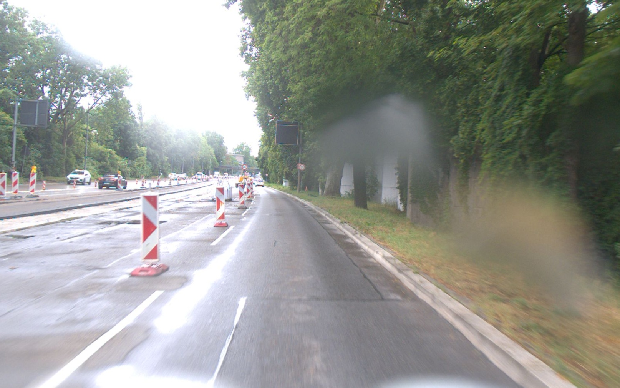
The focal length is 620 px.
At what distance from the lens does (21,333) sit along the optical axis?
6100 mm

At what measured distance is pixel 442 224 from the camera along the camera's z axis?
20692 millimetres

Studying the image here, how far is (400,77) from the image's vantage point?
20775 mm

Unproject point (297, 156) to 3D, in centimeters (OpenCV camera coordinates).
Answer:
(-140, -391, 6756)

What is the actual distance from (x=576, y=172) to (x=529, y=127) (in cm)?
208

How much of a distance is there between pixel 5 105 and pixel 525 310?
64.1 metres

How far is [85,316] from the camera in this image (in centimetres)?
676

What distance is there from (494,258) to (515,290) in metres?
3.30

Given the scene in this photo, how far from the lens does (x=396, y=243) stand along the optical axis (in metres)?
13.3

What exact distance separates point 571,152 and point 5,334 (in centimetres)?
1169

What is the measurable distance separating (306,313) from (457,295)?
70.1 inches

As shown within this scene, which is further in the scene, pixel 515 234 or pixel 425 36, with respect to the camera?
pixel 425 36

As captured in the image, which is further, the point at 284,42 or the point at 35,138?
the point at 35,138

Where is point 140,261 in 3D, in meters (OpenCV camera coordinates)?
(-2.77, 1.05, 10.13)

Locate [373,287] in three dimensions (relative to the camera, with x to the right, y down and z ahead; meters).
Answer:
(0.91, 1.28, 8.98)

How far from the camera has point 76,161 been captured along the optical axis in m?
78.2

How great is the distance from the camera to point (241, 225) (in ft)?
67.6

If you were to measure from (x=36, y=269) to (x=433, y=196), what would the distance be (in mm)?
17516

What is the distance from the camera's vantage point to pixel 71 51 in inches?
2580

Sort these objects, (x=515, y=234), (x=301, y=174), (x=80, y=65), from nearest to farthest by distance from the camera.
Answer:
(x=515, y=234), (x=80, y=65), (x=301, y=174)

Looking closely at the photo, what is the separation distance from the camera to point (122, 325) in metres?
6.48

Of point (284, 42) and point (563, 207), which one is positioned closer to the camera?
point (563, 207)

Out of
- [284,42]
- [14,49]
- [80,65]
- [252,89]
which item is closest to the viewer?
[284,42]
